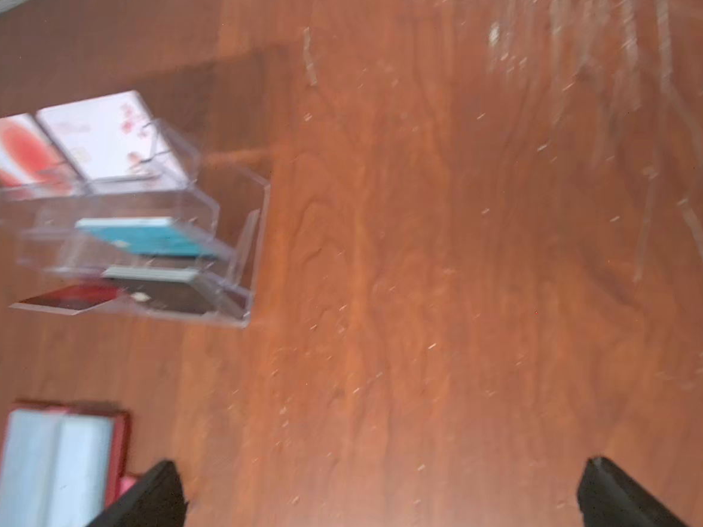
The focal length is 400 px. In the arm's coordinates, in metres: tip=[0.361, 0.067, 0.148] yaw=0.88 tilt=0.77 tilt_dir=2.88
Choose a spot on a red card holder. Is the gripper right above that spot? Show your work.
Red card holder: pixel (59, 479)
Going straight down, the gripper lands at: (474, 403)
Offset right in the image ≈ -0.323 m
Offset up in the image ≈ -0.063 m
Image right, in the arm's axes = (cos(yaw), sin(yaw)) = (cos(0.88), sin(0.88)) = (0.637, 0.771)
Image up, in the arm's axes = (-sin(yaw), cos(yaw)) = (-0.771, 0.637)
Move = offset right × image right + offset up × image up = -0.323 × (0.637, 0.771) + (-0.063) × (-0.771, 0.637) = (-0.157, -0.289) m
Goal = tip + move = (0.361, 0.067) + (-0.157, -0.289) = (0.204, -0.222) m
Distance to move = √((-0.157)² + (-0.289)²) = 0.329 m
Lined up (within 0.02 m)? 0.329 ≥ 0.02, so no
